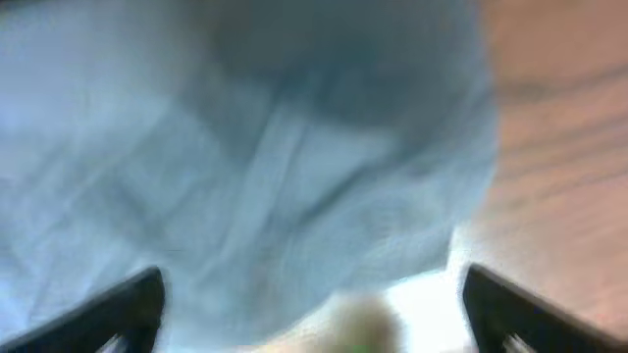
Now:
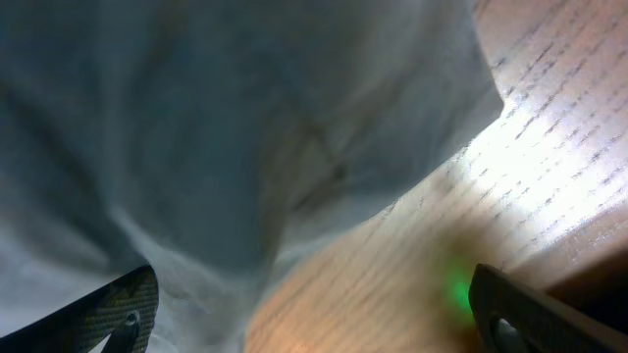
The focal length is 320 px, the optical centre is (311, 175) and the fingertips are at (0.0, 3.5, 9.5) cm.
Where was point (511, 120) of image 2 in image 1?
[448, 276]
